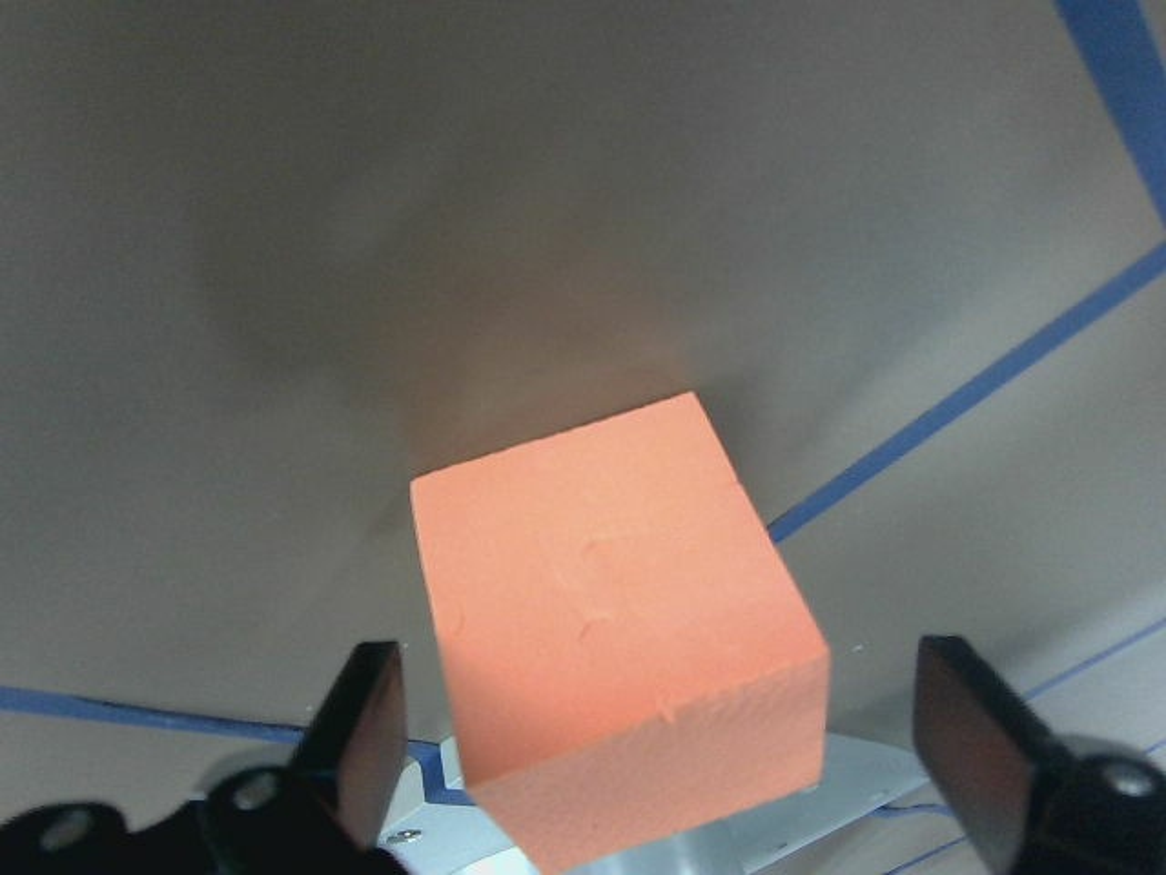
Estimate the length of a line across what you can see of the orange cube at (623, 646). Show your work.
Actual size ≈ 8.0 cm
Edges: (553, 436), (684, 829)
Apparent size = sqrt((684 - 553)^2 + (829 - 436)^2) = 414 px
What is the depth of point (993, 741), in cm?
11.3
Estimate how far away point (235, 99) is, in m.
0.112
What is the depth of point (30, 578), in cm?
17.0
